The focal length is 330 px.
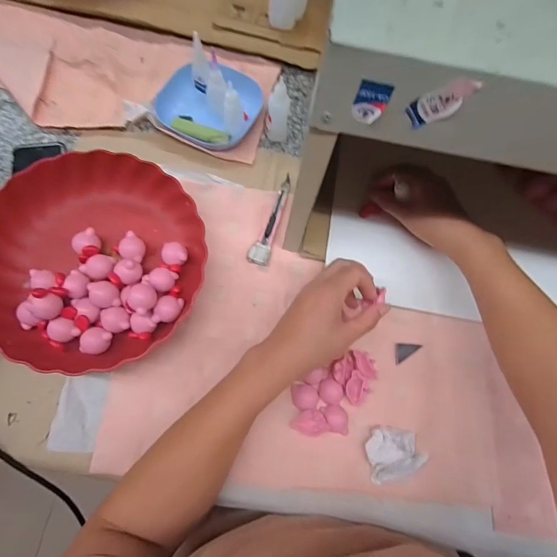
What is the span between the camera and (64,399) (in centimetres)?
35.2

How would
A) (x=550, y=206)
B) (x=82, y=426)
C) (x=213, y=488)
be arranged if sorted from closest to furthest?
(x=213, y=488) → (x=82, y=426) → (x=550, y=206)

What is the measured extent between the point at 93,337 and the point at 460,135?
1.234ft

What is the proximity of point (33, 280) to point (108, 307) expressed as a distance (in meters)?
0.09

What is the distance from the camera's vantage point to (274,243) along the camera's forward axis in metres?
0.43

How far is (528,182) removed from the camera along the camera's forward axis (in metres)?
0.47

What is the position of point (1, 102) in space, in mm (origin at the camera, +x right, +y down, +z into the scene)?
(-407, -258, 485)

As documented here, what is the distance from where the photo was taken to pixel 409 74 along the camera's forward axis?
0.610ft

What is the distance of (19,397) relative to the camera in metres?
0.36

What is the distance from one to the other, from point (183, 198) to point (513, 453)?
473mm

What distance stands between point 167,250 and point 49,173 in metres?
0.16

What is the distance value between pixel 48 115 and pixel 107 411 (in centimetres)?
42.0

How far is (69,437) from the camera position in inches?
13.41

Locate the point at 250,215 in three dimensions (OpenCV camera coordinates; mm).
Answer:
(-38, -85, 449)

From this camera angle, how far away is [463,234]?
14.03 inches

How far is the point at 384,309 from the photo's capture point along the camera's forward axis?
1.084 feet

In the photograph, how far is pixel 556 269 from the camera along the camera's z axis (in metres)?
0.48

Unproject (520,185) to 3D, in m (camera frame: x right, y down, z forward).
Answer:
(0.346, -0.132, 0.473)

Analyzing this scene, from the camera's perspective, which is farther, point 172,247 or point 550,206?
point 550,206

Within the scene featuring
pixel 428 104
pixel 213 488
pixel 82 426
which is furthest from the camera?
pixel 82 426

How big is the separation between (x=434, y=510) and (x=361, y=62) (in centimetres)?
41.0

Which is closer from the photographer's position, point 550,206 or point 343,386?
point 343,386

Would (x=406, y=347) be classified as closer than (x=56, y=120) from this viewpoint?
Yes
